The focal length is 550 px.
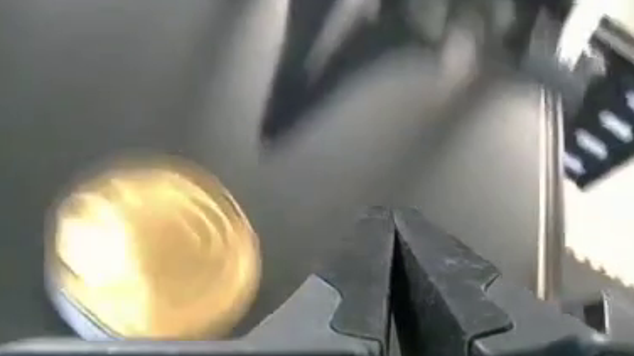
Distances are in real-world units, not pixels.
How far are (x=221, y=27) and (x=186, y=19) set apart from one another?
0.03m

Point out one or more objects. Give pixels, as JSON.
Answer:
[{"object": "gold-lidded can", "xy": [152, 247]}]

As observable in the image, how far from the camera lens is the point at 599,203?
6.617 feet

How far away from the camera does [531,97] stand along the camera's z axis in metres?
0.51

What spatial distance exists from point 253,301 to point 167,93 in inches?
5.41

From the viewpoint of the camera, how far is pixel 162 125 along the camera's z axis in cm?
32.5

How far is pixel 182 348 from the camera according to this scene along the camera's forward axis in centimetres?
3.6

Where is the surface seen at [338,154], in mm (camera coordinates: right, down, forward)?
(15, -16, 370)

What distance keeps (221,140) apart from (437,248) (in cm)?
26.6

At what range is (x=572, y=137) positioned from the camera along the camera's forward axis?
0.74 m

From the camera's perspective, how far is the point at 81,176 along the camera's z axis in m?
0.29

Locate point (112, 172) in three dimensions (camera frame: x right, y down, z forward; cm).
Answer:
(-10.9, -0.3, 29.7)

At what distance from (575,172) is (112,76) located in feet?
2.21

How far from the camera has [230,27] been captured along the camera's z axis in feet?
1.28

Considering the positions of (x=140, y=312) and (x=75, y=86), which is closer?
(x=140, y=312)

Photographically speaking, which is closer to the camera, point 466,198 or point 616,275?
point 466,198

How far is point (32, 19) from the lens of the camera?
0.33 meters

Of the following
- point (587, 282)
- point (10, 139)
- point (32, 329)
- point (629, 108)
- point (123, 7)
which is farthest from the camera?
point (587, 282)
